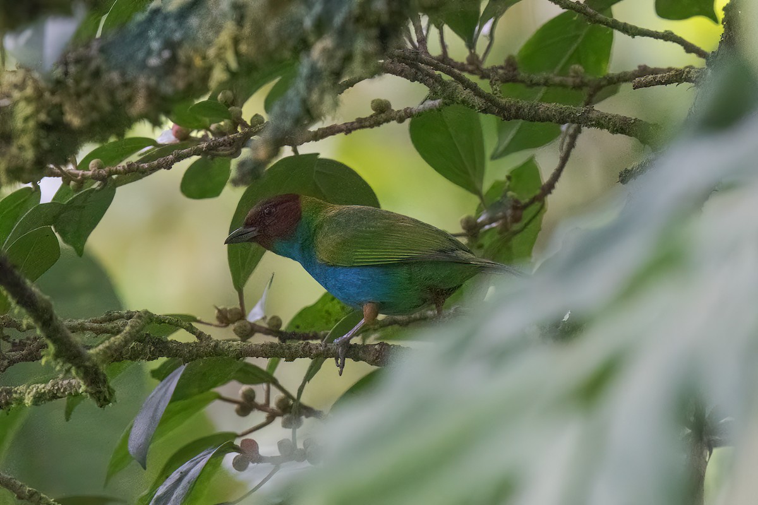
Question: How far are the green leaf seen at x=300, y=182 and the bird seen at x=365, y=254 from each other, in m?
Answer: 0.068 m

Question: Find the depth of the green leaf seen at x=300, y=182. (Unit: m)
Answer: 0.420 m

